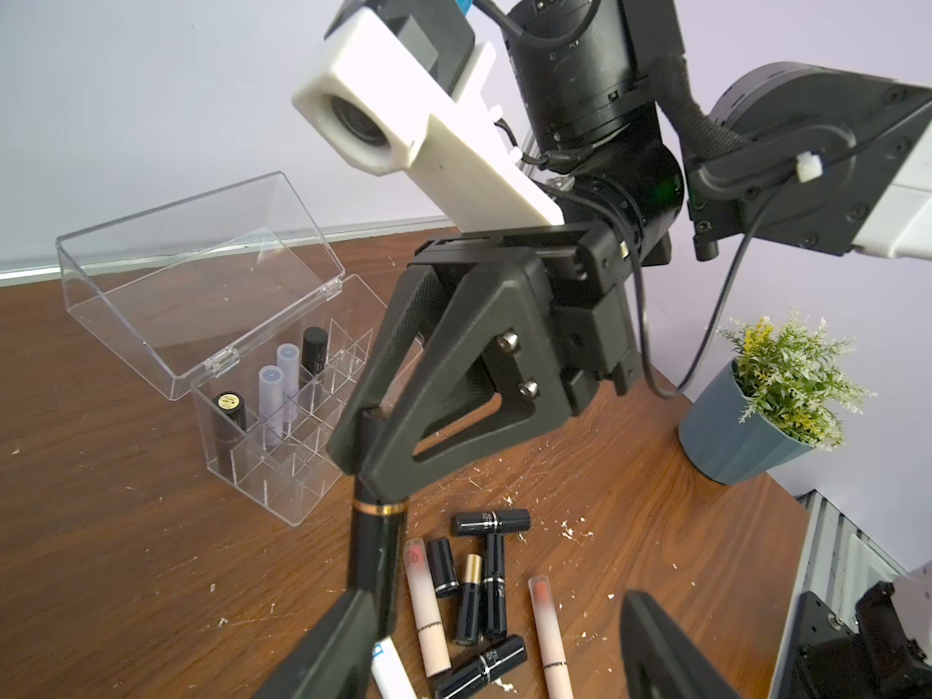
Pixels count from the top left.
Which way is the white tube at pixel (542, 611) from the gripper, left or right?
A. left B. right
B.
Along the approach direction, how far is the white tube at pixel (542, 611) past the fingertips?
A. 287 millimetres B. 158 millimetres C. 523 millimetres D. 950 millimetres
B.
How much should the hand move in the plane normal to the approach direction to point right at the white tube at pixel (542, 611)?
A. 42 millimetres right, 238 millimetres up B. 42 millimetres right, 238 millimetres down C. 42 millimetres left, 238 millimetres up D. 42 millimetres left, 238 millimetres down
B.
